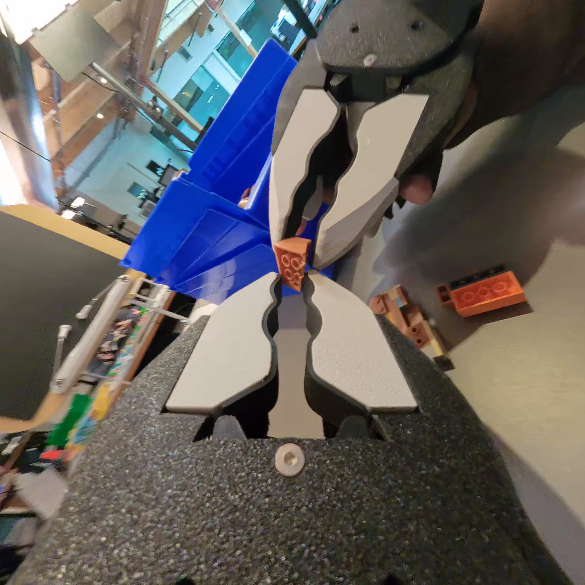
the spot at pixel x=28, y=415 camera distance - 1.2 feet
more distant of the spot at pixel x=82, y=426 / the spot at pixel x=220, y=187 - the spot at pixel x=82, y=426
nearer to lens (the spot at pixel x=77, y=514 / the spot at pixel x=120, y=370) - the spot at pixel x=77, y=514
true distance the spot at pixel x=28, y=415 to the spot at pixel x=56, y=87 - 19.1 feet
